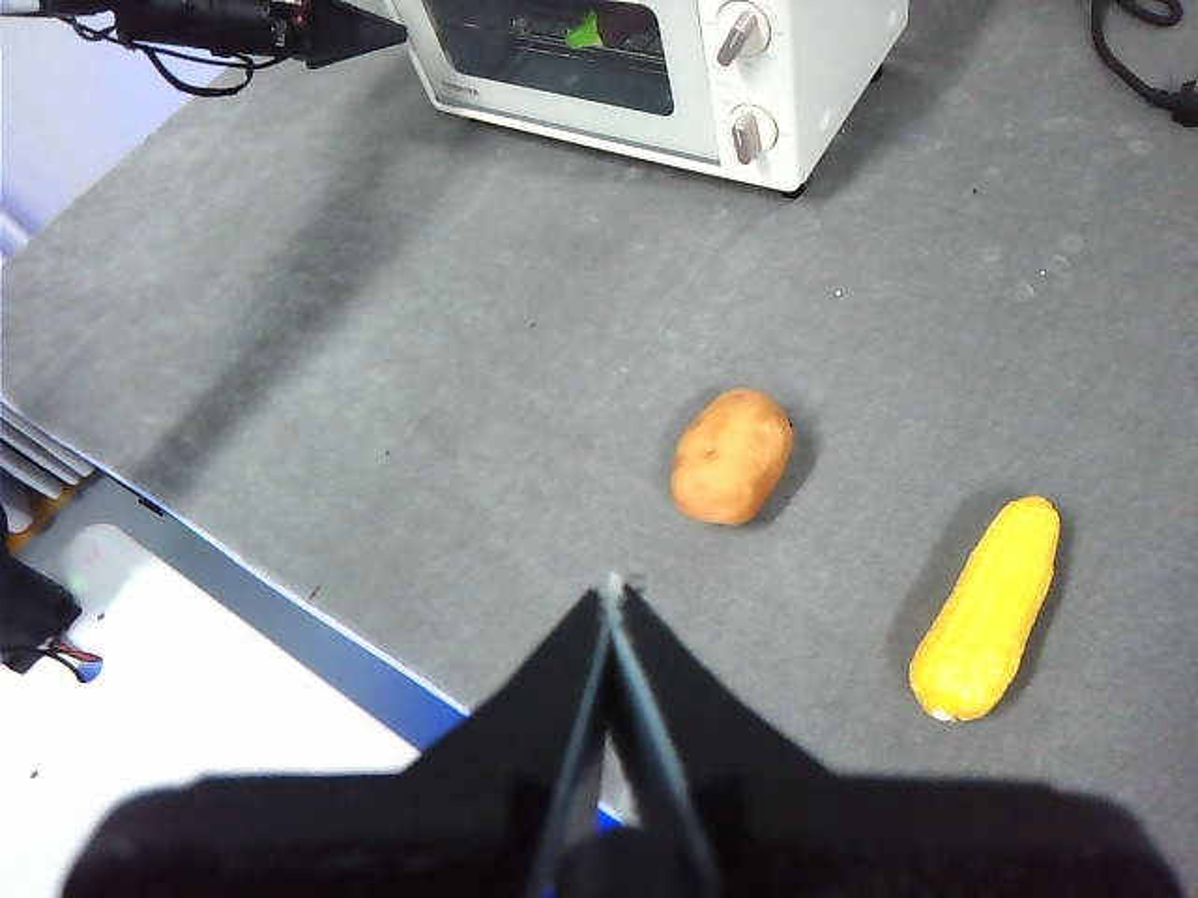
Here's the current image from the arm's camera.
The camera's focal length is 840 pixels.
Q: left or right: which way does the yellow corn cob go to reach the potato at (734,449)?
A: left
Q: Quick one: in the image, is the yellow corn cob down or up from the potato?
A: down
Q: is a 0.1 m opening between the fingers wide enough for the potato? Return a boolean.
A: true
